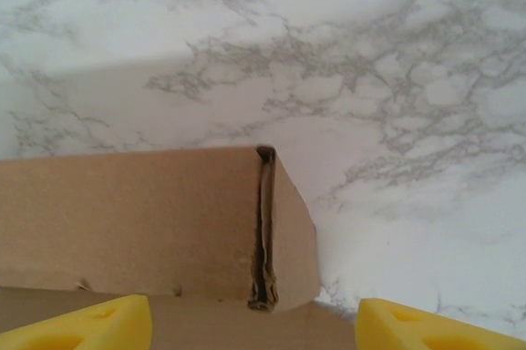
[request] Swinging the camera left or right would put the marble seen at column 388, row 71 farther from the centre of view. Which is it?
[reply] Left
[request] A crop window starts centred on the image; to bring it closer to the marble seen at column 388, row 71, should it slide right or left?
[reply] Right
